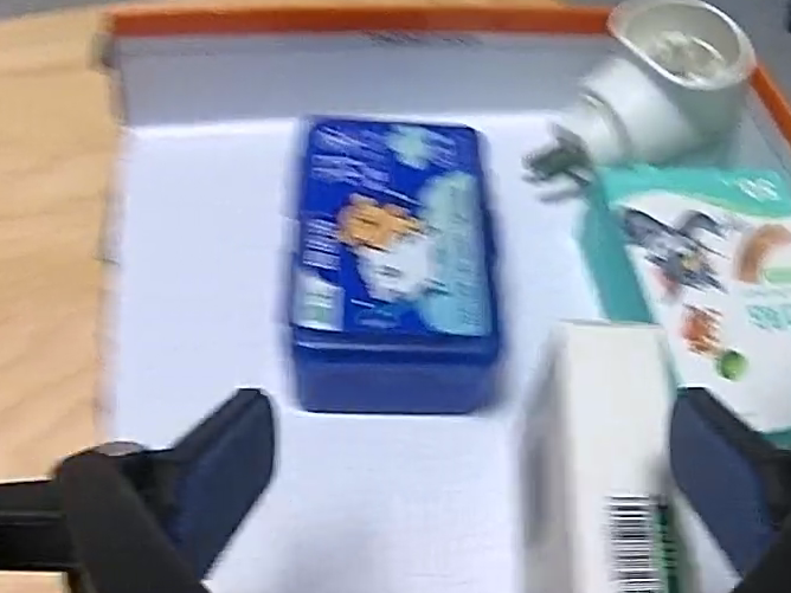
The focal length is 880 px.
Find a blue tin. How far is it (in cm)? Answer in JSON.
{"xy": [396, 246], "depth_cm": 24.2}
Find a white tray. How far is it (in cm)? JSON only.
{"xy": [383, 535], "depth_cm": 21.7}
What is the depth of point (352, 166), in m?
0.261
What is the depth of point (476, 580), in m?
0.213
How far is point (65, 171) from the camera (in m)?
0.286
